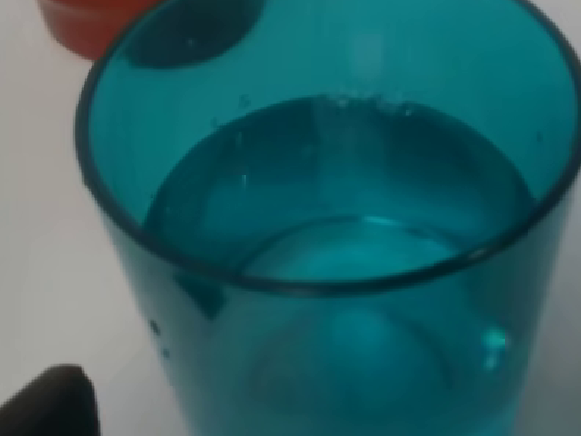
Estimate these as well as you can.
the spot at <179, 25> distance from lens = 140 mm.
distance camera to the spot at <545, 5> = 280 mm.
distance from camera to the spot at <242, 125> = 160 mm.
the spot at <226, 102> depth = 155 mm.
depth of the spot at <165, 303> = 116 mm.
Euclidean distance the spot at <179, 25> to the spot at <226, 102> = 19 mm.
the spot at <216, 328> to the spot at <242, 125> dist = 56 mm.
